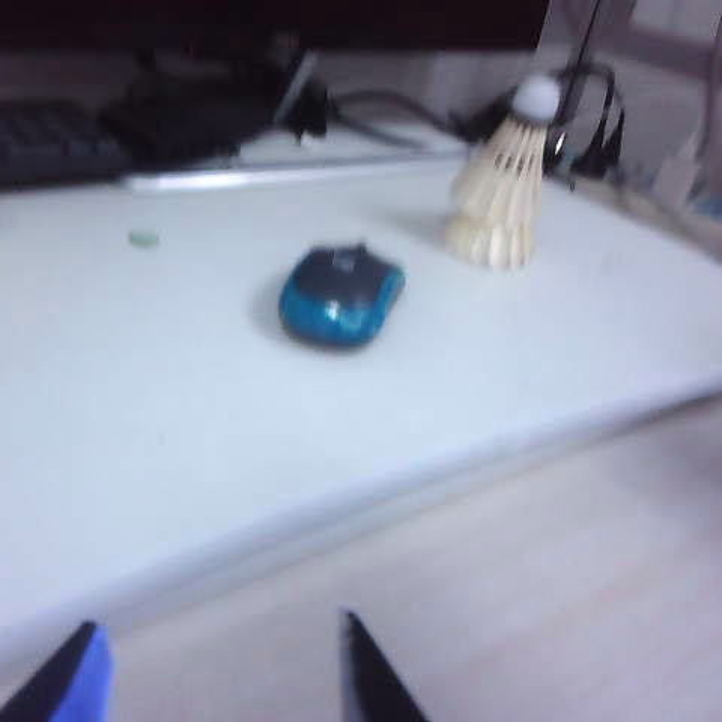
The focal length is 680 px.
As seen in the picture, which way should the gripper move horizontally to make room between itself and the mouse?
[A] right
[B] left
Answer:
B
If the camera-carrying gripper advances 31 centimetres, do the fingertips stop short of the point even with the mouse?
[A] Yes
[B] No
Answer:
B
